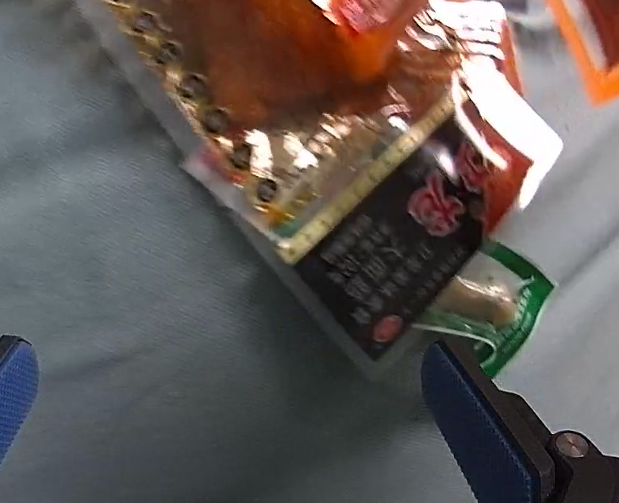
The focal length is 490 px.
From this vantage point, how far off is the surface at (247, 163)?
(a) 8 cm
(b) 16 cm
(b) 16 cm
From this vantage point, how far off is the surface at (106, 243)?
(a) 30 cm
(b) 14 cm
(b) 14 cm
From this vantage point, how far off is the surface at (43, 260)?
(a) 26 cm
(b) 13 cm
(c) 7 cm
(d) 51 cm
(b) 13 cm
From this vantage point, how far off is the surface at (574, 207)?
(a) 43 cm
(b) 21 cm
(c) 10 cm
(b) 21 cm
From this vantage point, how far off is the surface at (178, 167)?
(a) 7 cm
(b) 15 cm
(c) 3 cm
(b) 15 cm
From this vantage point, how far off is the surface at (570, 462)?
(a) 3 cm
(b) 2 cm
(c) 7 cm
(c) 7 cm
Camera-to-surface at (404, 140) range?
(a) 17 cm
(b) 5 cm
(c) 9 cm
(a) 17 cm
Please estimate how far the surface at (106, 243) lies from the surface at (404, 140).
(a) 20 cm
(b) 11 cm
(b) 11 cm
